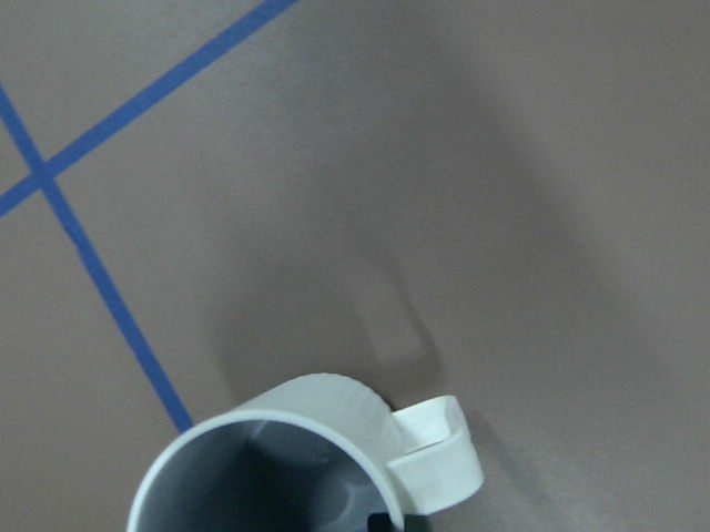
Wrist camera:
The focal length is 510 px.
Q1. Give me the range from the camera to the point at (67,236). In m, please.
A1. 0.288 metres

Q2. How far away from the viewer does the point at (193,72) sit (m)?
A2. 0.274 metres

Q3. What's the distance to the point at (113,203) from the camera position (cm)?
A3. 28.3 centimetres

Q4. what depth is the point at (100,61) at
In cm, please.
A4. 28.3 centimetres

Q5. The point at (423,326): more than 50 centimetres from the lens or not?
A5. no

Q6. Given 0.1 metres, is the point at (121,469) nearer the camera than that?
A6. no

